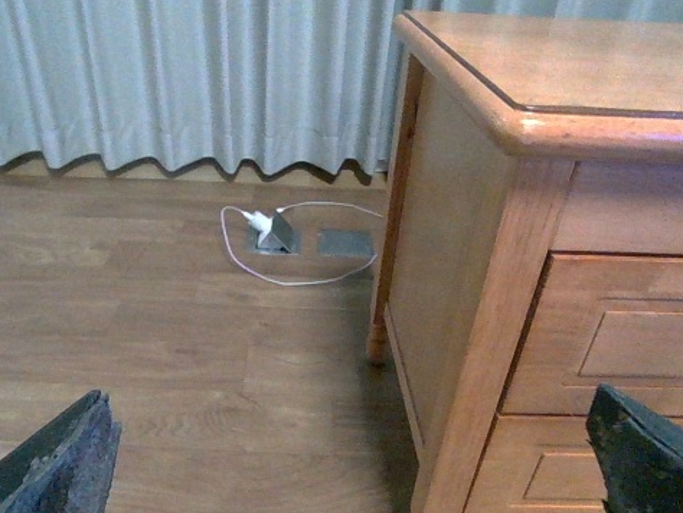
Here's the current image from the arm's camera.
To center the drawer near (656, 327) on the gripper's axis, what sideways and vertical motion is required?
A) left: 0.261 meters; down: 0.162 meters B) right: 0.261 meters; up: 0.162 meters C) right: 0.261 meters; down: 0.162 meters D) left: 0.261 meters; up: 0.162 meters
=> C
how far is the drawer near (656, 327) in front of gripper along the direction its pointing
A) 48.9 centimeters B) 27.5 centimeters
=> B
